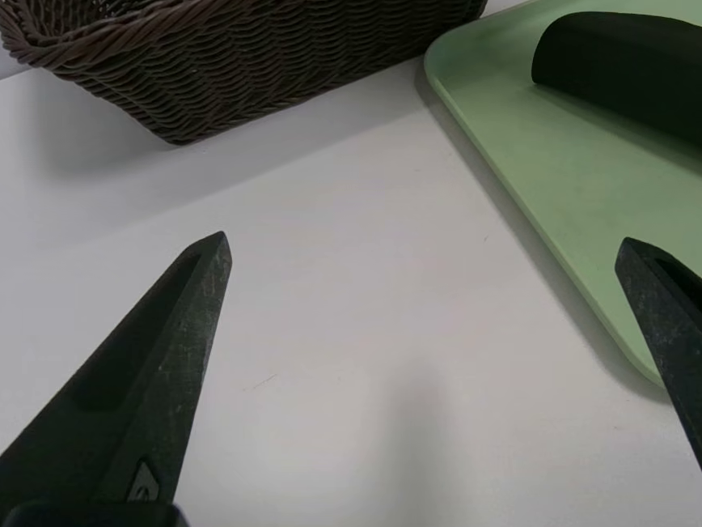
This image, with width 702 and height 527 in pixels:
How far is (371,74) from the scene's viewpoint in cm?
35.1

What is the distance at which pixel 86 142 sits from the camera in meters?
0.371

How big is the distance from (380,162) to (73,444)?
0.257m

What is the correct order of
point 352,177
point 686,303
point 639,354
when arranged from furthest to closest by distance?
1. point 352,177
2. point 639,354
3. point 686,303

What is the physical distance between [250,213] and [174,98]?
0.259ft

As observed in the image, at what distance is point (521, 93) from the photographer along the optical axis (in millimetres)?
310

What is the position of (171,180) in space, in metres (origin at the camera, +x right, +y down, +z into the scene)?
(-0.111, -0.051, 0.332)

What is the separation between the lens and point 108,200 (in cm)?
33.3

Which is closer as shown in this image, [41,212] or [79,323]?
[79,323]

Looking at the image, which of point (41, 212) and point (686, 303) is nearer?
point (686, 303)

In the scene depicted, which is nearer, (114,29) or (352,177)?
(114,29)

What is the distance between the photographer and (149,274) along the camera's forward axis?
29.3 centimetres

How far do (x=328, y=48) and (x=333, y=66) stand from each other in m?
0.018

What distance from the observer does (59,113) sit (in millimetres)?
396

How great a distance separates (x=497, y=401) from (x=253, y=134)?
0.740ft

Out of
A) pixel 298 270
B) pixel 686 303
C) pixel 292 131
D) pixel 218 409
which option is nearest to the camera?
pixel 686 303

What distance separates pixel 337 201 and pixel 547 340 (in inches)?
5.34

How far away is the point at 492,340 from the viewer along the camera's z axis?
0.231m

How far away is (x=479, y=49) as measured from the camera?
338mm

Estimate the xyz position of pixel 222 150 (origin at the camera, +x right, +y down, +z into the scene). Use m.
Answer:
(-0.081, -0.071, 0.338)

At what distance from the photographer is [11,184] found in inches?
14.20

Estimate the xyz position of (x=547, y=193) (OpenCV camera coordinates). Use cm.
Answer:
(10.3, -3.6, 26.6)

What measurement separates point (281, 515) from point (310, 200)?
0.537 ft
